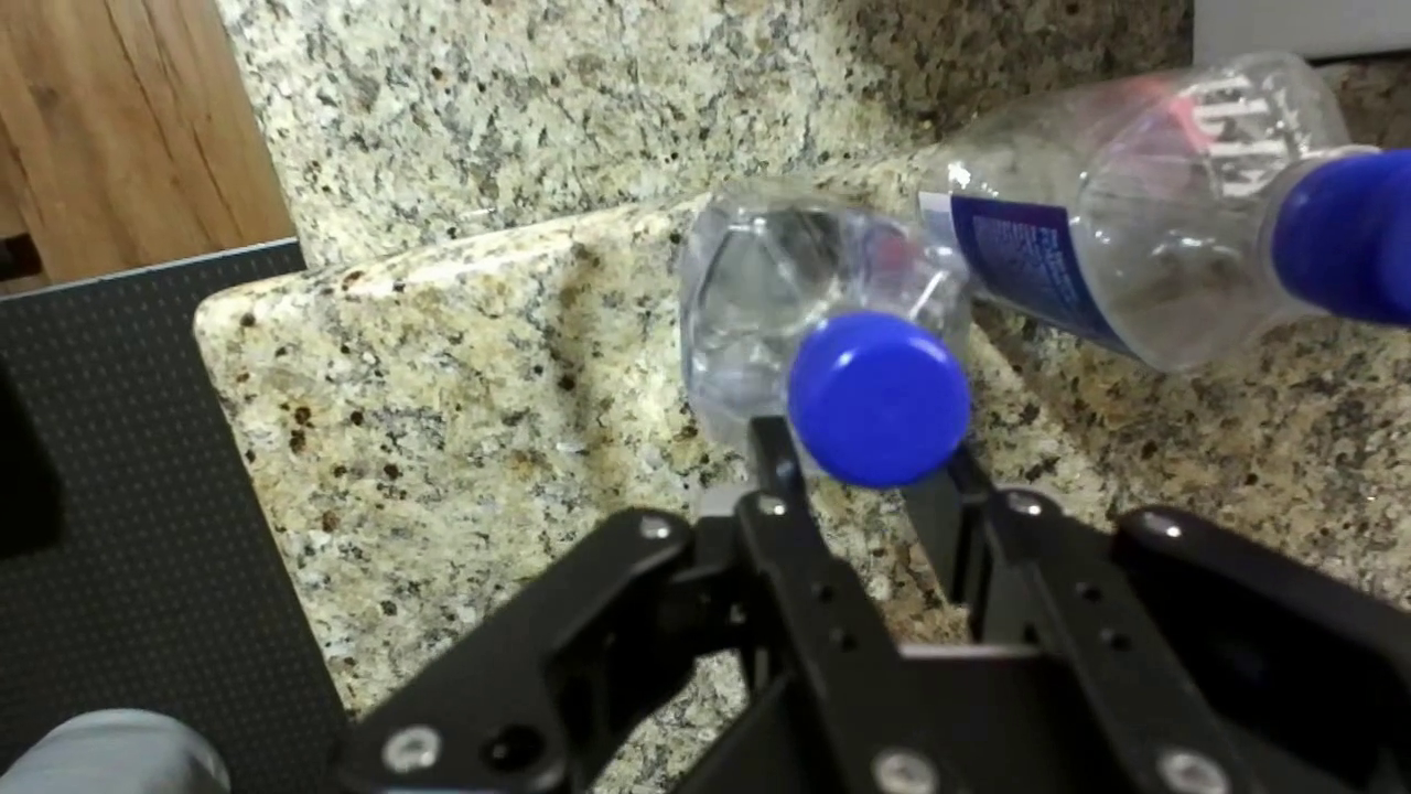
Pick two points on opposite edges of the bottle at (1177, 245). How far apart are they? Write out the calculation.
Actual size ≈ 6.8 cm
Opposite edges: (1145, 76), (1200, 364)
Size in pixels = √((1200 - 1145)² + (364 - 76)²) = 293 px
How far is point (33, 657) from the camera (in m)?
1.282
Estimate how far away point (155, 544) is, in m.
1.236
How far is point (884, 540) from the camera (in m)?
0.340
